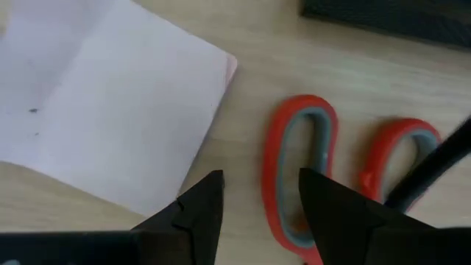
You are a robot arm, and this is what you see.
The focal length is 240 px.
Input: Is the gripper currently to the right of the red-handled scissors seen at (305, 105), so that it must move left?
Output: No.
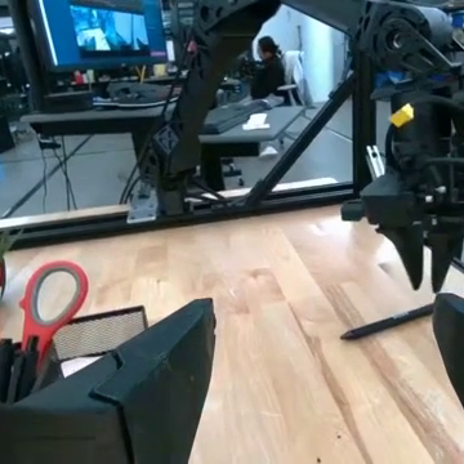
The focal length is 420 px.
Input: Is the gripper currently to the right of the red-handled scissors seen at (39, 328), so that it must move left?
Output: Yes.
